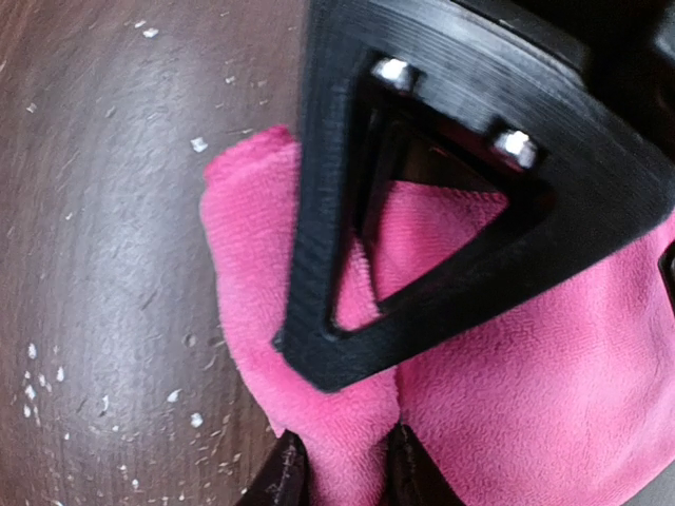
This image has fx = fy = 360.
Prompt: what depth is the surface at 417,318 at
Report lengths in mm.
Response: approximately 61 mm

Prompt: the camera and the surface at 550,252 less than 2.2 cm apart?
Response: no

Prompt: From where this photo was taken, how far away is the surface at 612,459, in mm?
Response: approximately 102 mm

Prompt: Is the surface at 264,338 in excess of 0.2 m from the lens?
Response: no

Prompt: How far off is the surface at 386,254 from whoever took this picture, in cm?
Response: approximately 9.2 cm

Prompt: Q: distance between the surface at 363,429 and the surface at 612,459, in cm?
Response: approximately 12.0 cm

